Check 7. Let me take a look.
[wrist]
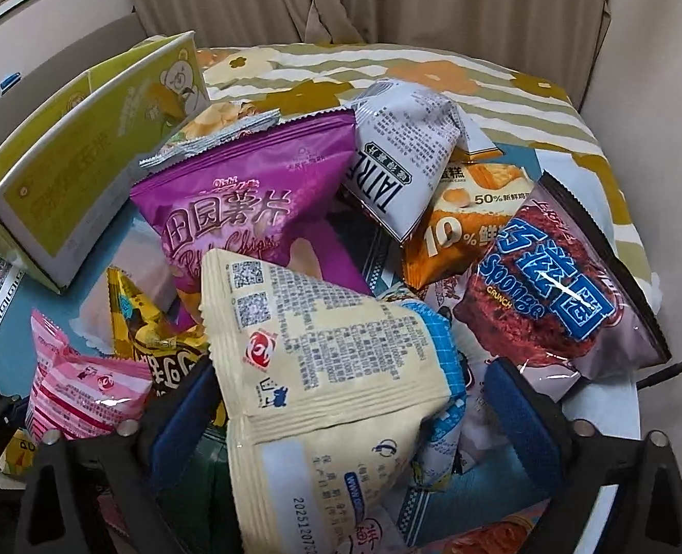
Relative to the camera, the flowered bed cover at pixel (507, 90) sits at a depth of 72.7 cm.
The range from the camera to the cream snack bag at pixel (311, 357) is 9.8 cm.
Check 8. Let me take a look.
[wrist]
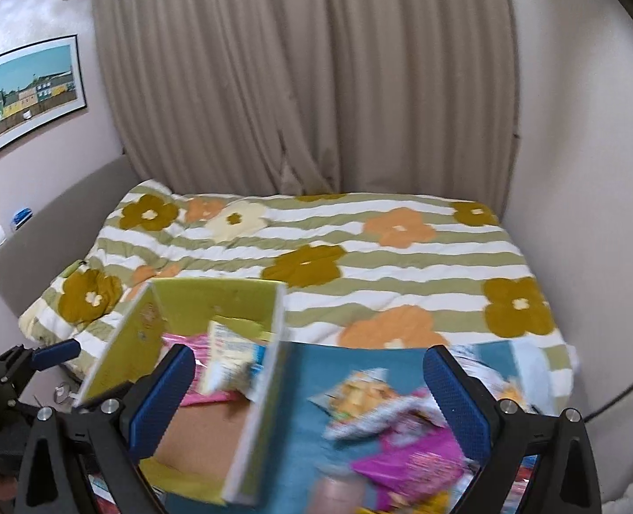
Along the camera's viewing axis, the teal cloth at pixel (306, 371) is 39.9 cm out.
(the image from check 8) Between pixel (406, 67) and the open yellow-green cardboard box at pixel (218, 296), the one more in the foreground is the open yellow-green cardboard box at pixel (218, 296).
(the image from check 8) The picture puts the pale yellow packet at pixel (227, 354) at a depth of 31.4 cm.
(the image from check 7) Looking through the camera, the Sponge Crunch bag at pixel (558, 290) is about 10.7 cm away.
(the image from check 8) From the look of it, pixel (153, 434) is 6.2 cm from the camera.
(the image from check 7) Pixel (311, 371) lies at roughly 9.6 cm from the camera.
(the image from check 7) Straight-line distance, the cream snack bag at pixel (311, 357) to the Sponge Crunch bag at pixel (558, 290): 10.0 cm.
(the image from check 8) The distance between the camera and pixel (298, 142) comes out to 119.1 cm.
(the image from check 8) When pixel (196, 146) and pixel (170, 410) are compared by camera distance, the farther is pixel (196, 146).
